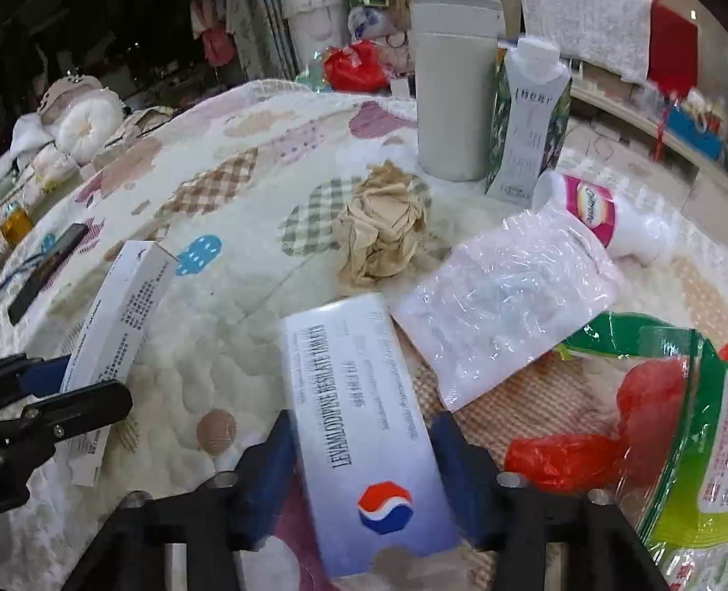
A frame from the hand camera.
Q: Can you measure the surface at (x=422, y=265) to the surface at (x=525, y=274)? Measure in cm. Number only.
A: 6.0
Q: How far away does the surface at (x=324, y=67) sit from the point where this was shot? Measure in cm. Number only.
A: 174.7
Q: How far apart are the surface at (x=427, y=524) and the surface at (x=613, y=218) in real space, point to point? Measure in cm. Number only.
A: 19.7
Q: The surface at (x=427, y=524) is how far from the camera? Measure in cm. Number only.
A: 7.8
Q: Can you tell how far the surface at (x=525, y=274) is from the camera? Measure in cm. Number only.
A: 13.6
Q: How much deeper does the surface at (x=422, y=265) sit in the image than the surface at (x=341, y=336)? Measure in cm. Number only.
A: 5.1
